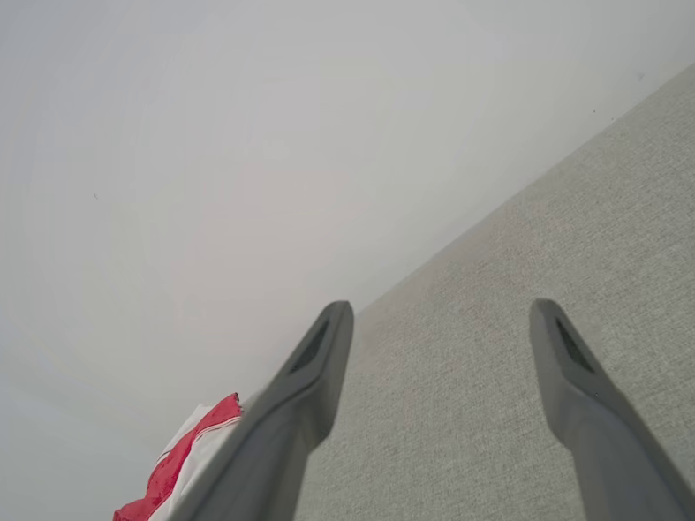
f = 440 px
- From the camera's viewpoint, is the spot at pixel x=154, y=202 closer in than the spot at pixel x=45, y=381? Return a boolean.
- True
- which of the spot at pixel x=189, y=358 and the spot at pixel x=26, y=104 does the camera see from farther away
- The spot at pixel x=189, y=358.
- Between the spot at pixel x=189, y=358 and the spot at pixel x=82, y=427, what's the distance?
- ~13.5 inches.
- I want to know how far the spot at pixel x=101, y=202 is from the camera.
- ~27.2 inches.
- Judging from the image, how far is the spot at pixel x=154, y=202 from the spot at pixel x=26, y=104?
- ~7.6 inches.
